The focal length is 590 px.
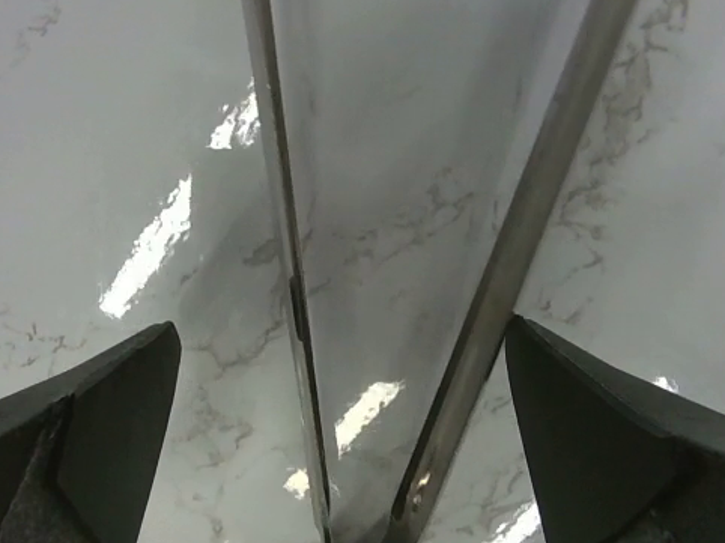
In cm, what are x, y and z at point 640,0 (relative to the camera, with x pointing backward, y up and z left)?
(-13.8, 6.4, -6.5)

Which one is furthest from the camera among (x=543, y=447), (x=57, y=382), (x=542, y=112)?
(x=542, y=112)

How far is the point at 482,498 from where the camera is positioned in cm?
17.4

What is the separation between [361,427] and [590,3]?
0.123 meters

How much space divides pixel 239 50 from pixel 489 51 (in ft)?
0.195

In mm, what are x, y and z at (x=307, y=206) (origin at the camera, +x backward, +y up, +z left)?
(-149, 16, 14)

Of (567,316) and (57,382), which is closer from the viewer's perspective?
(57,382)

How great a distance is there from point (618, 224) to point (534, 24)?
0.054 m

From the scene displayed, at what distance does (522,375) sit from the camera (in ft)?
0.454

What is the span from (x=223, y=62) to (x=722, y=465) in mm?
126

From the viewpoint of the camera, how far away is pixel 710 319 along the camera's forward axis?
6.32 inches

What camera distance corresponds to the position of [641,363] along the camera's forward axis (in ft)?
0.536

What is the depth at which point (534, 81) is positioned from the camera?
0.468 feet

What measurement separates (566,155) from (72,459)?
0.126m

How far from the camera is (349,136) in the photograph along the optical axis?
0.145 metres

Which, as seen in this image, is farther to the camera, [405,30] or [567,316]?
[567,316]

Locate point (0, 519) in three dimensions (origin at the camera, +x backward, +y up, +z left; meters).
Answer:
(-0.073, -0.031, 0.046)

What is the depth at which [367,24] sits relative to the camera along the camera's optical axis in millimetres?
138

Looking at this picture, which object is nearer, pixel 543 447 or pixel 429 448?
pixel 543 447

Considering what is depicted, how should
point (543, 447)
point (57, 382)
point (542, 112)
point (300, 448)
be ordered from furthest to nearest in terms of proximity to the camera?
point (300, 448) > point (542, 112) > point (543, 447) > point (57, 382)

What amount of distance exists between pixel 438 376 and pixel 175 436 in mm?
76

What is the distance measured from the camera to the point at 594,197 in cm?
15.1

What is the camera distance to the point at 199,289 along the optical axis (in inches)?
6.09
